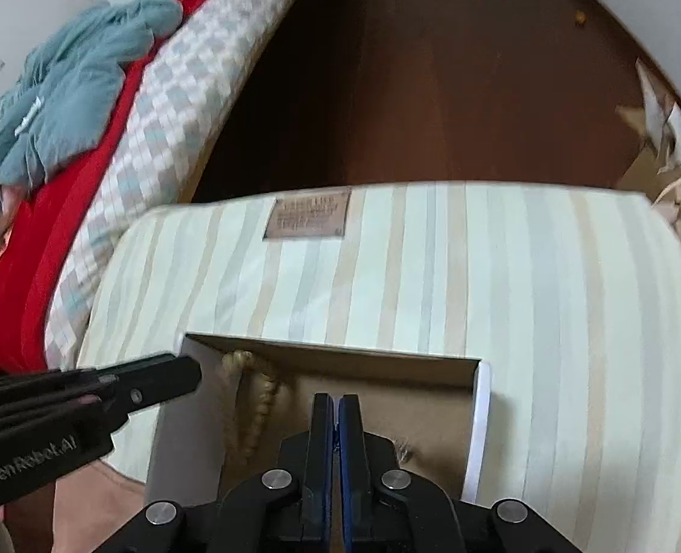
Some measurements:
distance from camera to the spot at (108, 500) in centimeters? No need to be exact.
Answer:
26 cm.
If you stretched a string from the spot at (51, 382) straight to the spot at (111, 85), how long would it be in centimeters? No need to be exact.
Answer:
62 cm.
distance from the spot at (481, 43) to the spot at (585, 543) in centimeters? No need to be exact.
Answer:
136 cm.
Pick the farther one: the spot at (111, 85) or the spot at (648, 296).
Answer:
The spot at (111, 85).
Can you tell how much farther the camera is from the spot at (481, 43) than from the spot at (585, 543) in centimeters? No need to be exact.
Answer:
89 cm.
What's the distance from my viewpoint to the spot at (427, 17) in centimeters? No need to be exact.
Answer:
120 cm.
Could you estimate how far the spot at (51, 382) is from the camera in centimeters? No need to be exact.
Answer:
13 cm.
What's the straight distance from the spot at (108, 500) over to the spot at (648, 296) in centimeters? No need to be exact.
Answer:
49 cm.
